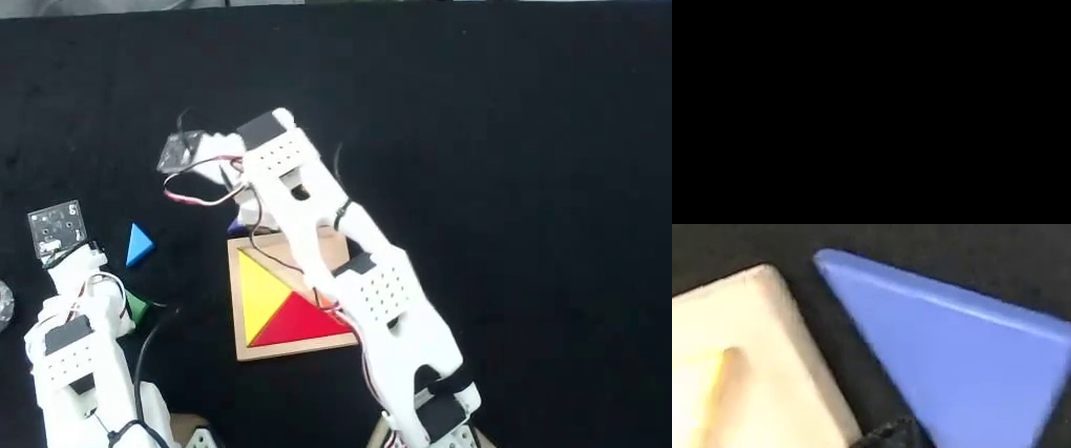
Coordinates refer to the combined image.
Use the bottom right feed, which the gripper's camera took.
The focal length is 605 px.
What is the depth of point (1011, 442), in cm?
12.3
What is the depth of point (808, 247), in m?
0.112
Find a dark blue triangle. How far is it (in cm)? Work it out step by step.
Location: (966, 365)
Edges: (901, 393), (1030, 309)
Apparent size = sqrt((1030 - 901)**2 + (393 - 309)**2) = 154 px
Physical size ~ 3.1 cm
Distance from the camera = focal length * physical size / apparent size = 605 * 3.1 / 154 = 12.2 cm
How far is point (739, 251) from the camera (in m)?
0.112
